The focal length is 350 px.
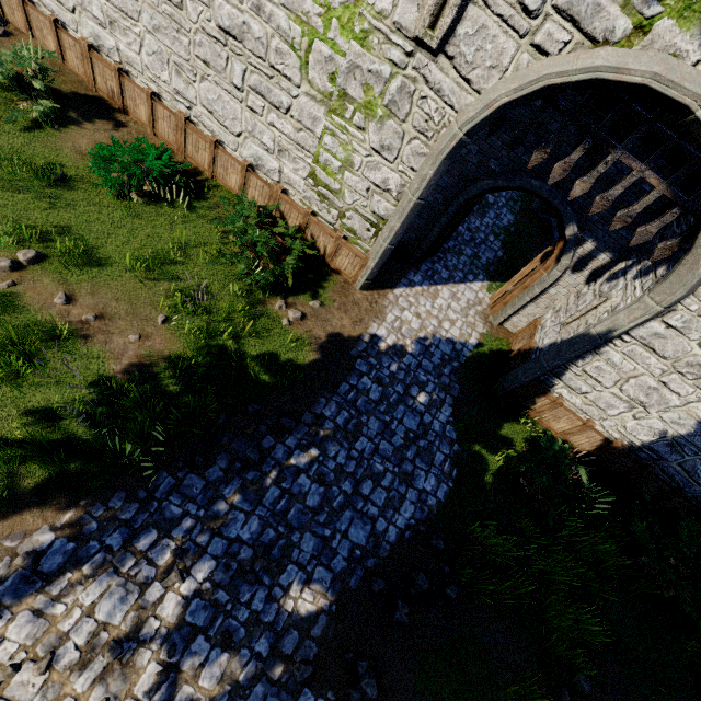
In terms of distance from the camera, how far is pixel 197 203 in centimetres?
916

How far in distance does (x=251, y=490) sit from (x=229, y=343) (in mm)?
3071

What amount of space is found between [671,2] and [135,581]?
10689mm

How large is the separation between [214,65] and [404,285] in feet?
23.1

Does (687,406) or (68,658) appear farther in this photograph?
(687,406)

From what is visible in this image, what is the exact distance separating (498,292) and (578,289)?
2.35 metres

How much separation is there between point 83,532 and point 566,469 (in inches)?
373

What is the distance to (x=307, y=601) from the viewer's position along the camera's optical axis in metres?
5.88

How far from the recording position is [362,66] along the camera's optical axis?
21.2 ft

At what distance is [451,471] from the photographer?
26.8 feet

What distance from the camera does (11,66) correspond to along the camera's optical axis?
812cm

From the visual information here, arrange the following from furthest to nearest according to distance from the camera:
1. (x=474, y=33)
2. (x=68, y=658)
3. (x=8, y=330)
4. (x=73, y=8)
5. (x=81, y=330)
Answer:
(x=73, y=8)
(x=81, y=330)
(x=8, y=330)
(x=474, y=33)
(x=68, y=658)

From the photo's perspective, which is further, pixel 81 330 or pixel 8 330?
pixel 81 330

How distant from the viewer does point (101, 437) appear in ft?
19.3

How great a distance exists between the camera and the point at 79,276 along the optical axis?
23.2ft

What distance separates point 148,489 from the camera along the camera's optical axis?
579 cm

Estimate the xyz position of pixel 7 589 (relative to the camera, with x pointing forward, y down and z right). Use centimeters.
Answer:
(467, 319, -457)

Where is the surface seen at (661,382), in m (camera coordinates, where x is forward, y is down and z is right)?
(7.73, 0.71, 6.85)

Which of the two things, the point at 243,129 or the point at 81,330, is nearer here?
the point at 81,330

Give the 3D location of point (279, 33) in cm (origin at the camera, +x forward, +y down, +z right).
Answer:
(679, -614, -137)

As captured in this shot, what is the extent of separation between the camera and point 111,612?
4.93 meters

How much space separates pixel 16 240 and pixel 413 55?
27.1 feet

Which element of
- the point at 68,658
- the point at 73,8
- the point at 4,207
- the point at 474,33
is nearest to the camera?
the point at 68,658
